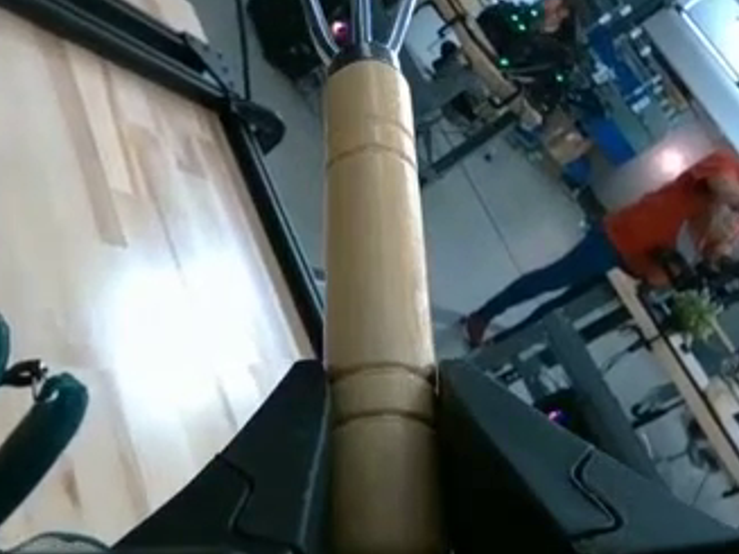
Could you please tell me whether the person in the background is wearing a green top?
No, it's orange-red.
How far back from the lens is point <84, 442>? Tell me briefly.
0.38 m, roughly.
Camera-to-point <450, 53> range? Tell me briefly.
Maybe 3.58 m.
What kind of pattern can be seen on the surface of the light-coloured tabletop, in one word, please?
Woodgrain
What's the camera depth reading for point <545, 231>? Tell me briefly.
4.75 m or so.
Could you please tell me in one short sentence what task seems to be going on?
The gripper is holding up a wooden-handled tool with metal prongs above a workspace.
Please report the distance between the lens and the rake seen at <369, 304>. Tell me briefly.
It's about 0.10 m away.
